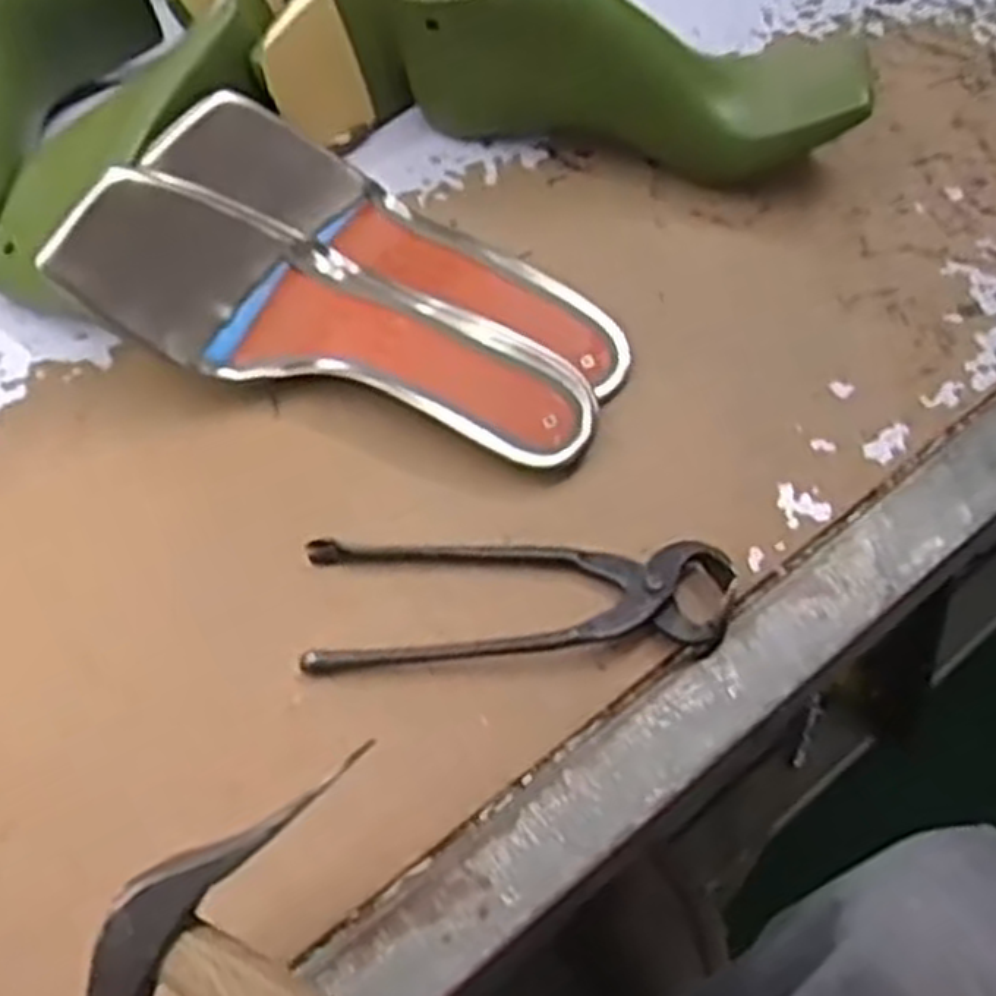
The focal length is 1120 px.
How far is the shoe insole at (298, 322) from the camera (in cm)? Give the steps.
Opposite edges: (65, 217), (579, 454)
Physical span: about 25.0 cm
Apparent span = sqrt((579 - 65)^2 + (454 - 217)^2) = 566 px
Distance from the camera = focal length * physical span / apparent span = 1120 * 25.0 / 566 = 49.5 cm
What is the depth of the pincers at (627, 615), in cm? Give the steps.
Opposite edges: (309, 563), (731, 563)
Physical span: about 16.8 cm
Apparent span = 731 - 309 = 422 px
Distance from the camera = focal length * physical span / apparent span = 1120 * 16.8 / 422 = 44.6 cm
